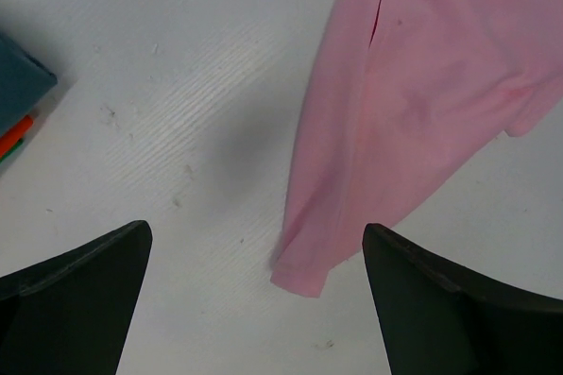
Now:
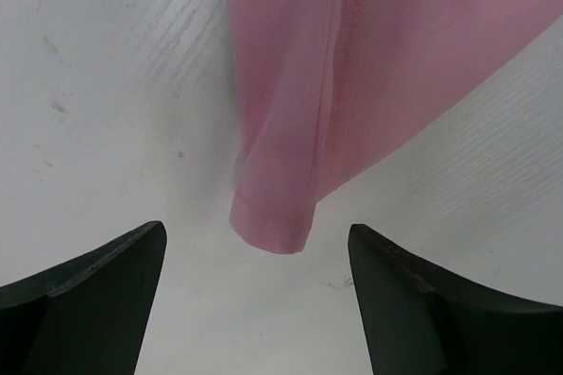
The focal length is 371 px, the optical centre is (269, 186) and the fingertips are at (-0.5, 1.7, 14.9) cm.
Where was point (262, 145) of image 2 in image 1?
[302, 232]
